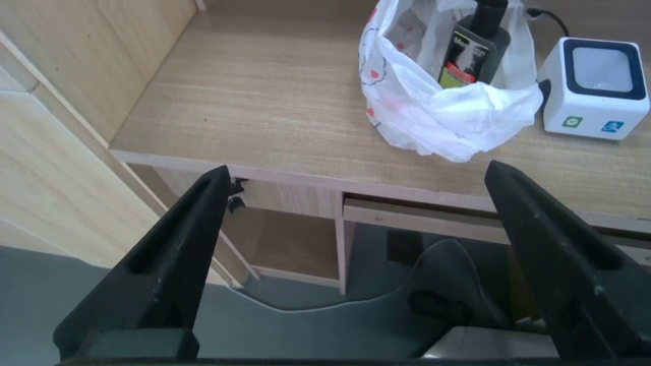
If I'm looking through this camera, how far away is pixel <558, 155>? (in cm) Answer: Maybe 37.8 centimetres.
From the camera, how far is pixel <310, 136>? (in cm) Answer: Estimated at 39.4 centimetres.
Please verify whether the lens is less than 20 centimetres from pixel <345, 153>. Return a boolean. Answer: False
Quick one: depth of pixel <351, 204>? (in cm) Answer: Depth: 44.0 centimetres.
Estimate the distance that separates pixel <453, 170> and pixel <345, 153>. (in cm) Answer: Close to 12.2 centimetres.
For this image, determine the depth of pixel <629, 174>. (in cm) Answer: That's 36.3 centimetres.
Depth reading at pixel <292, 117>? (in cm) Answer: Pixel <292, 117> sits about 41.2 centimetres away.
